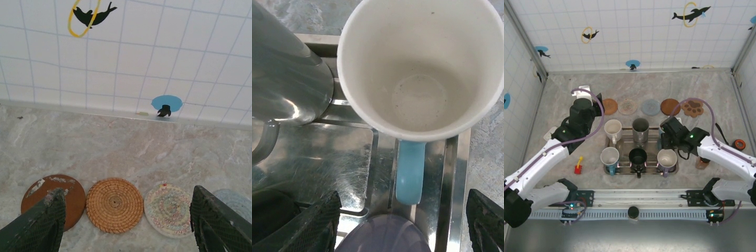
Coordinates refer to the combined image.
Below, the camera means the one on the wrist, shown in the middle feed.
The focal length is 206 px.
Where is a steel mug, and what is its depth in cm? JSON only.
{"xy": [276, 68], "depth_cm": 12.6}
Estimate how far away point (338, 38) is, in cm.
20.7
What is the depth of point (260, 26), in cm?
11.1
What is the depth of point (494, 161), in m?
0.189
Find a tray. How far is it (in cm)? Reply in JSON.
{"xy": [355, 152], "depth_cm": 20.2}
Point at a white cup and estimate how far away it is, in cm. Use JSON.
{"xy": [423, 68], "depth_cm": 18.1}
